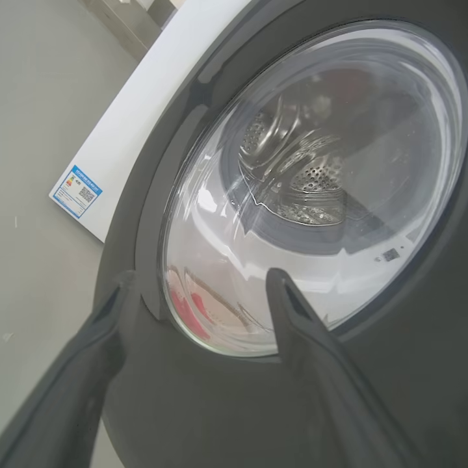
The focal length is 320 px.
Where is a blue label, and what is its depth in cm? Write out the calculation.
Location: (76, 191)
Endpoints: (62, 180), (91, 205)
Apparent size = sqrt((91 - 62)^2 + (205 - 180)^2) = 38 px
Physical size ≈ 7.6 cm
Distance = focal length * physical size / apparent size = 320 * 7.6 / 38 = 64.0 cm
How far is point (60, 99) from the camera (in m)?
0.892
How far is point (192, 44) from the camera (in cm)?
44.8
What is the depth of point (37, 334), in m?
0.563
